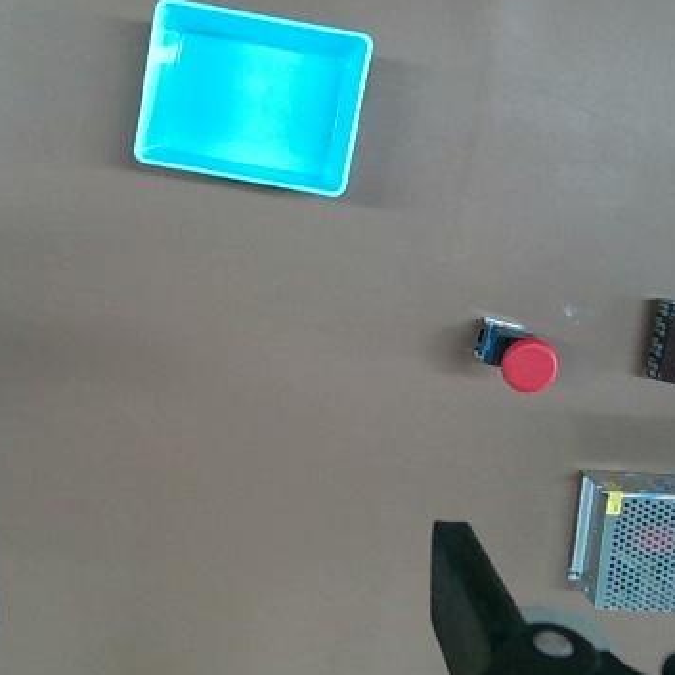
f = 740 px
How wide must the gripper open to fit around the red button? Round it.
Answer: 4 centimetres
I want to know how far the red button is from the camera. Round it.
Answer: 51 centimetres
